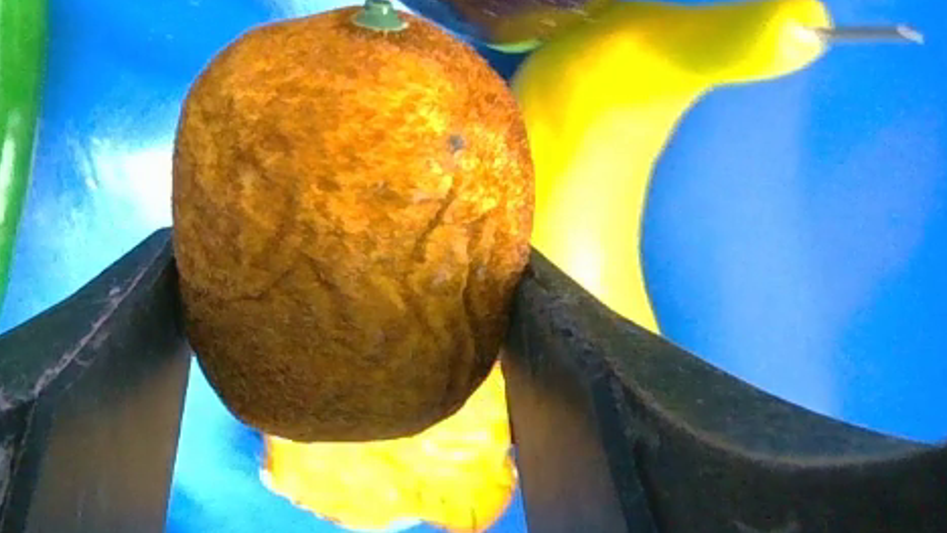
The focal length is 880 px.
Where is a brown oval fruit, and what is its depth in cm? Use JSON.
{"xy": [351, 193], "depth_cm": 10.6}
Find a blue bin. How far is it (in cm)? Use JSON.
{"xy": [937, 238], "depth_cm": 14.3}
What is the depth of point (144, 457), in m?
0.111
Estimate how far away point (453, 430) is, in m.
0.219
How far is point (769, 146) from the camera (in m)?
0.170
